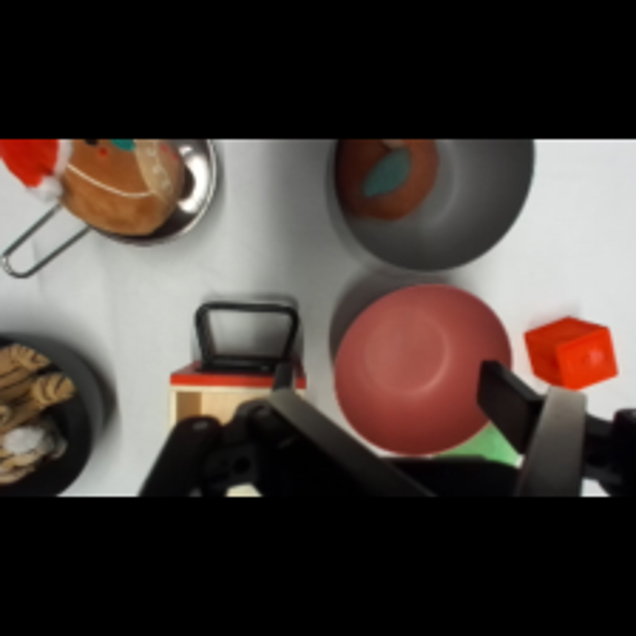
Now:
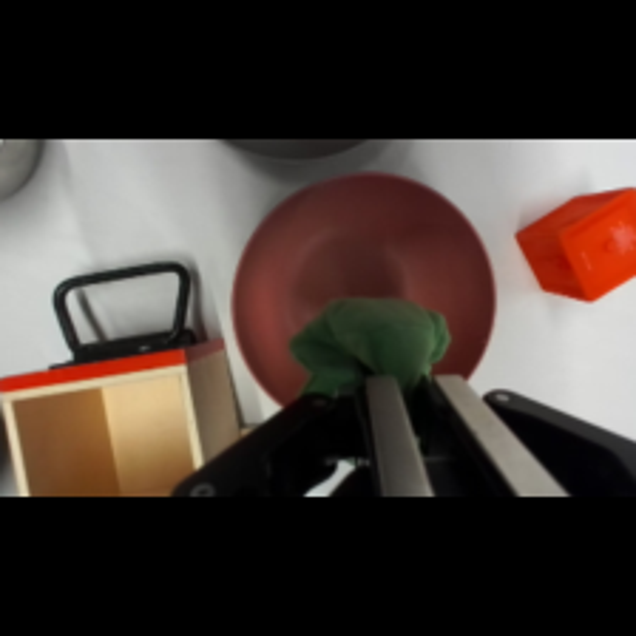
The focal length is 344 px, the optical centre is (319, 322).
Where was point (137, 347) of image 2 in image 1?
[260, 367]
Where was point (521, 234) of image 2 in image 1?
[528, 334]
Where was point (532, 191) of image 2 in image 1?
[541, 306]
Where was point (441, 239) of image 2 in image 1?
[480, 332]
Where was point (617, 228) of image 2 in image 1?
[592, 350]
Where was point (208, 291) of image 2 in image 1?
[302, 328]
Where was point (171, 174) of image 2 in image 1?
[299, 242]
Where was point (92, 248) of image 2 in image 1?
[225, 281]
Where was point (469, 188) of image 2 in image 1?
[501, 296]
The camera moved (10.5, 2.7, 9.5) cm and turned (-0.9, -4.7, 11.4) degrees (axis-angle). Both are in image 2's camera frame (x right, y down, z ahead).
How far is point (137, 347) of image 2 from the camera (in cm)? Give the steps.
Same point in image 1: (260, 367)
Lens distortion: small
Corrected for the turn = (260, 367) rotated by (0.9, 4.7, -11.4) degrees = (298, 369)
Shift in x = 298 − 137 = 161 px
Pixels from centre = 298 − 319 = -21 px
Depth = (focal length × move right − pixels from centre × move ahead) / shift = (344 × 10.5 − (-21) × 9.5) / 161 = (3612 − (-199.5)) / 161 = 3811.5 / 161 = 23.7 cm
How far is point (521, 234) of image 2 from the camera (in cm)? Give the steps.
Same point in image 1: (528, 334)
Lens distortion: small
Corrected for the turn = (528, 334) rotated by (0.9, 4.7, -11.4) degrees = (566, 282)
Shift in y = 282 − 234 = 48 px
Pixels from centre = 282 − 322 = -40 px
Depth = (focal length × move down − pixels from centre × move ahead) / shift = (344 × 2.7 − (-40) × 9.5) / 48 = (928.8 − (-380)) / 48 = 1308.8 / 48 = 27.3 cm
